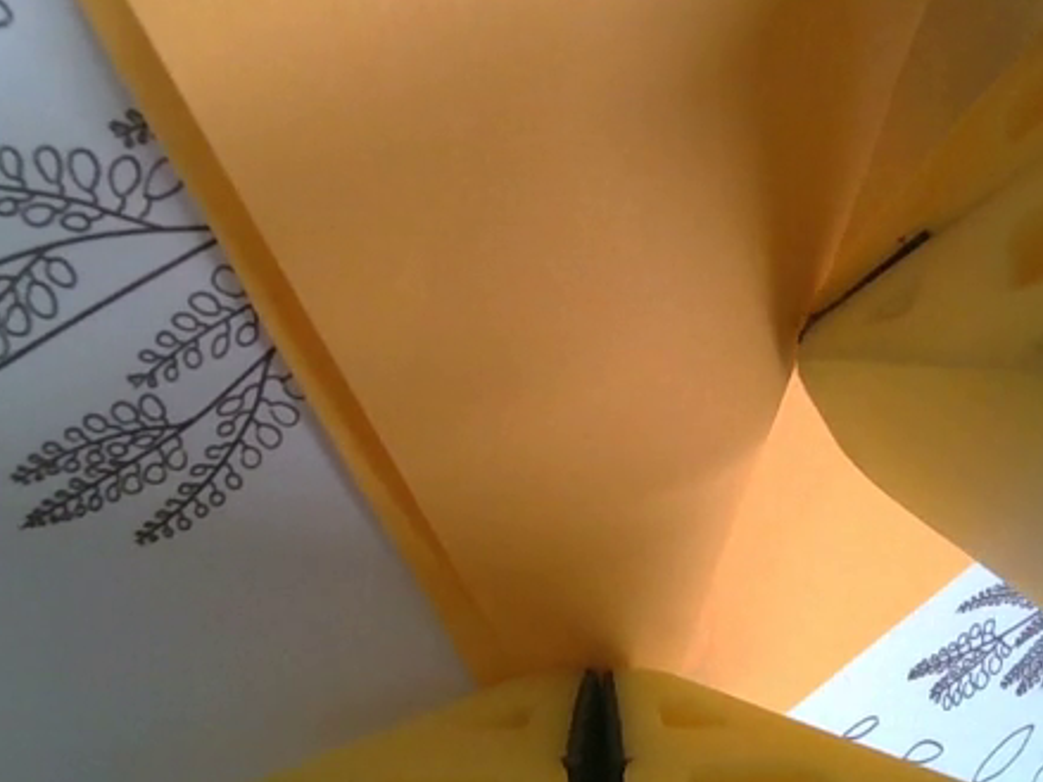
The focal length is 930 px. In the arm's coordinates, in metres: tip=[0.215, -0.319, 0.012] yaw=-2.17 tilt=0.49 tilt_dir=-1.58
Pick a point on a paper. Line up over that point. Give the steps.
Paper: at (62, 678)
Going straight down, the gripper lands at: (593, 708)
Gap right in the picture ~ -0.046 m
Gap up in the picture ~ 0.014 m
Picture right, in the arm's axes = (cos(yaw), sin(yaw)) = (cos(-2.17), sin(-2.17)) = (-0.564, -0.826)
Picture up, in the arm's axes = (-sin(yaw), cos(yaw)) = (0.826, -0.564)
Move = gap right * picture right + gap up * picture up = -0.046 * (-0.564, -0.826) + 0.014 * (0.826, -0.564) = (0.038, 0.030) m
New position = tip + move = (0.215, -0.319) + (0.038, 0.030) = (0.253, -0.289) m
Length of the move = sqrt(0.038**2 + 0.030**2) = 0.048 m
Already lined up (within 0.02 m)? 0.048 >= 0.02, so no
